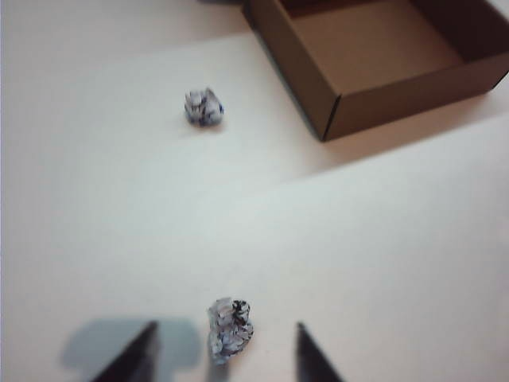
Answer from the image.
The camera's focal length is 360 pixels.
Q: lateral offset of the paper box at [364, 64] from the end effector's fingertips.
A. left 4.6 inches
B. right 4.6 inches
B. right 4.6 inches
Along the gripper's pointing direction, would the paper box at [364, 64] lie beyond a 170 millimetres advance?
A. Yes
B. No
A. Yes
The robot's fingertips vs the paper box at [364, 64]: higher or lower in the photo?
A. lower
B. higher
A. lower
